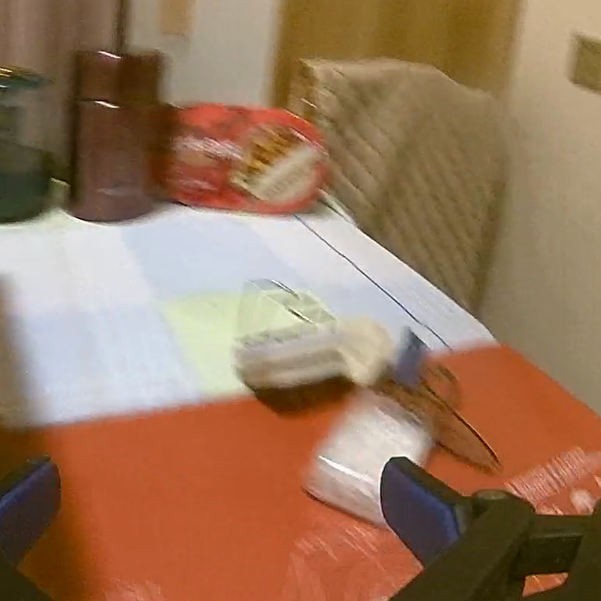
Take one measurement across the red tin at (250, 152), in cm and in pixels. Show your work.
True size ≈ 13.0 cm
Edges: (244, 211), (256, 106)
Apparent size = sqrt((256 - 244)^2 + (211 - 106)^2) = 106 px
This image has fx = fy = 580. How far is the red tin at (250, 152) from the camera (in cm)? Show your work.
Depth = focal length * true size / apparent size = 580 * 13.0 / 106 = 71.1 cm
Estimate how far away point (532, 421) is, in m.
0.406
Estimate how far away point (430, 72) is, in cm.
81.4
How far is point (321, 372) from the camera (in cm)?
38.2
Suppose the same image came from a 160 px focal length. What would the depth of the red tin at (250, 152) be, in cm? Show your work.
Depth = focal length * true size / apparent size = 160 * 13.0 / 106 = 19.6 cm
